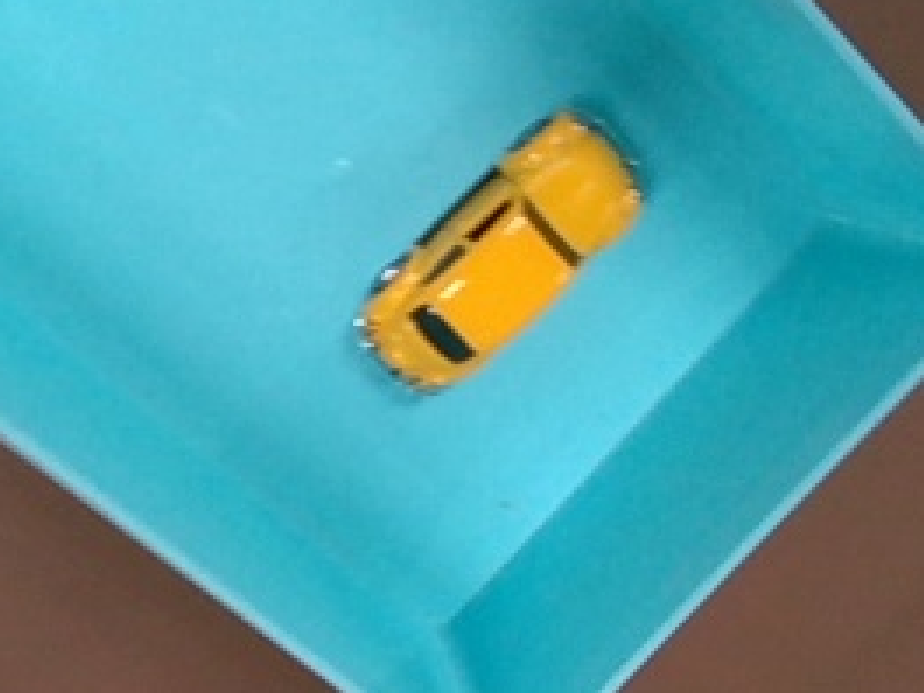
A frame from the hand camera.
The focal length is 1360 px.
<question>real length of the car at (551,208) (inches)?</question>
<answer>Around 4.3 in, longest side.</answer>
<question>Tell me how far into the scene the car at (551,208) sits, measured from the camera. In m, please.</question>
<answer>Estimated at 0.462 m.</answer>
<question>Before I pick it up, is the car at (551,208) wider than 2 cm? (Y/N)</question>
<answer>Y</answer>
